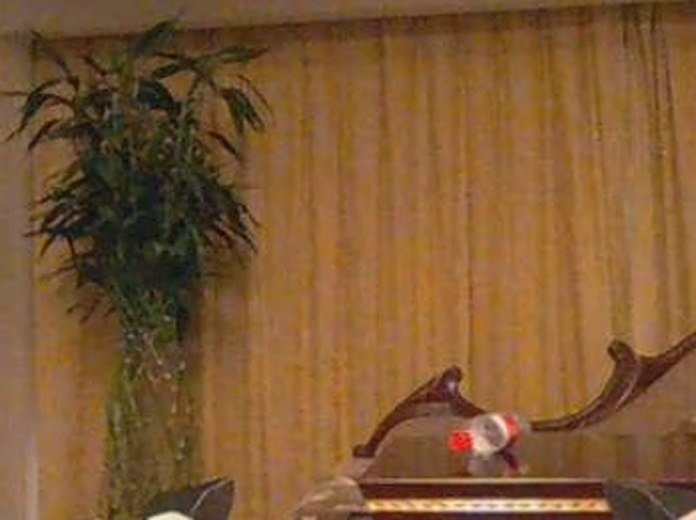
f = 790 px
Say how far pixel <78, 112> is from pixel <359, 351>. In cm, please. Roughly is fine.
138 cm or so.
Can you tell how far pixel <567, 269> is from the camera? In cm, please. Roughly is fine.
About 311 cm.
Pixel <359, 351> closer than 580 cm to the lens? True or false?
true
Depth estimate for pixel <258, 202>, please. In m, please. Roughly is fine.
Estimated at 3.29 m.
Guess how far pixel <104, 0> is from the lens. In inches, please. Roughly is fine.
Roughly 118 in.
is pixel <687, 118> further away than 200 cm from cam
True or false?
true
